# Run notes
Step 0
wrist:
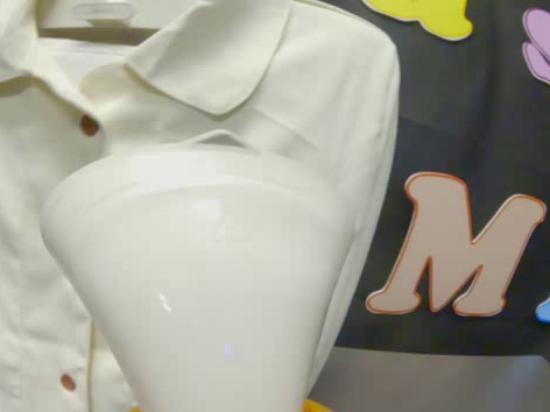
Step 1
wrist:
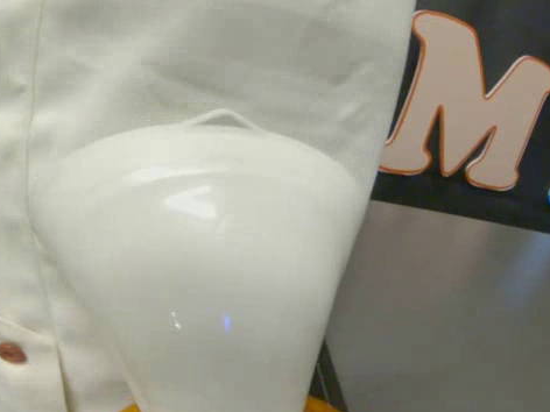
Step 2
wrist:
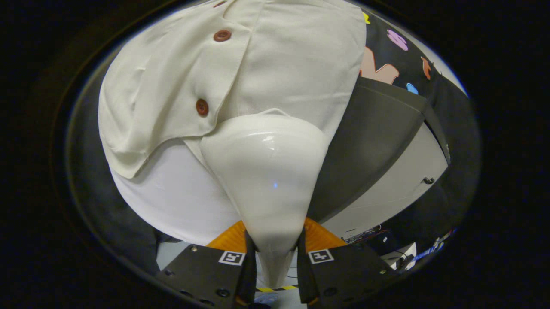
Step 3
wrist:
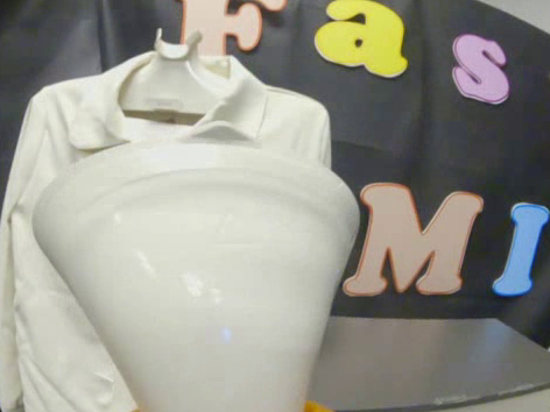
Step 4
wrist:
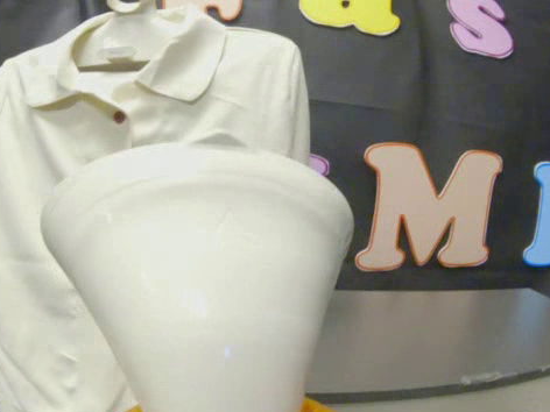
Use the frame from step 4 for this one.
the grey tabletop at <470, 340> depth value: 440 millimetres.
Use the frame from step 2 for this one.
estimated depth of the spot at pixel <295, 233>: 95 millimetres.
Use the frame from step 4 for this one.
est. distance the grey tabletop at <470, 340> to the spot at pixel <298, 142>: 382 millimetres.
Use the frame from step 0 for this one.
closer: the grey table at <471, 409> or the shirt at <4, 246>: The shirt.
